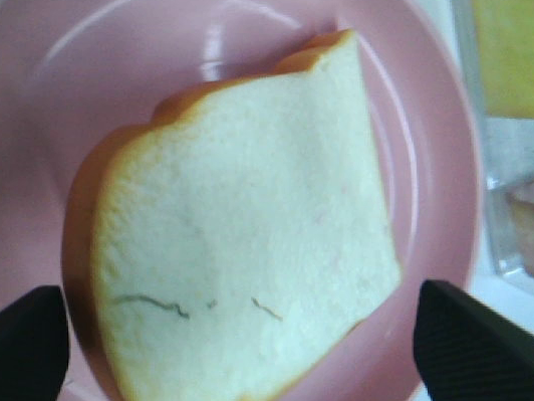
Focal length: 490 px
Are my fingertips within 4cm of the plate at x=69, y=56?
=> Nope.
